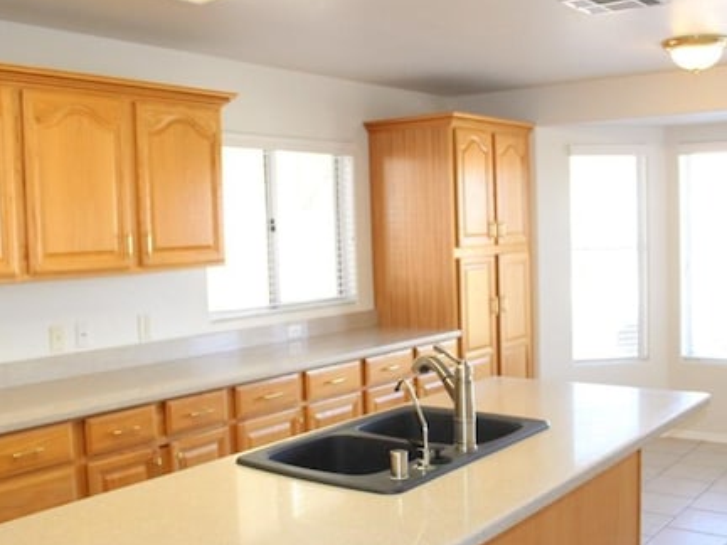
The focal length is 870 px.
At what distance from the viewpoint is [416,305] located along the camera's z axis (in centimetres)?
538

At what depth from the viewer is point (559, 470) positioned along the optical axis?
2272mm

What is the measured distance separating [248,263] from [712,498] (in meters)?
2.93

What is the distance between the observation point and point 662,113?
17.7 feet

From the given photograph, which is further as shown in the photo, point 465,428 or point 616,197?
point 616,197

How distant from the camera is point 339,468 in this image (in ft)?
8.69

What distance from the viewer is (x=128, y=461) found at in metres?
3.38

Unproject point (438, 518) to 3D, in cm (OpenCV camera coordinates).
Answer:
(17, 55, 192)

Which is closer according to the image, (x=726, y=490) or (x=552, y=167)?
(x=726, y=490)

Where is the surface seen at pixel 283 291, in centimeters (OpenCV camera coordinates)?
(-46, 11, 501)

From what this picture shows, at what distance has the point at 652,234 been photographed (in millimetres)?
6382

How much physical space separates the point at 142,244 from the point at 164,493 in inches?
69.9

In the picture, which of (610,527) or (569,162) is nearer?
(610,527)

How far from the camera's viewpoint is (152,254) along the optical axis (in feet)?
12.5

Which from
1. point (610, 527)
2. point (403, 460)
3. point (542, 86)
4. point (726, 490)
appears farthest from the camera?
point (542, 86)

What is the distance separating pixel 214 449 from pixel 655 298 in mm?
3925

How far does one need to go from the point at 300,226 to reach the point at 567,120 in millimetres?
1994

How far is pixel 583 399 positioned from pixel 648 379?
11.6ft

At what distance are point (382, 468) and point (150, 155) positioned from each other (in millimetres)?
1888

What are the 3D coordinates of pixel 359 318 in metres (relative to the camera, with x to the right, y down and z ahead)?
(-0.02, 0.29, 5.41)

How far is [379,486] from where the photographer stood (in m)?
2.11

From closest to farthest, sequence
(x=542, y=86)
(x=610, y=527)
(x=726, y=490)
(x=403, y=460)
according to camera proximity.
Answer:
(x=403, y=460)
(x=610, y=527)
(x=726, y=490)
(x=542, y=86)

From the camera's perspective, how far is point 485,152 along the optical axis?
5447 millimetres
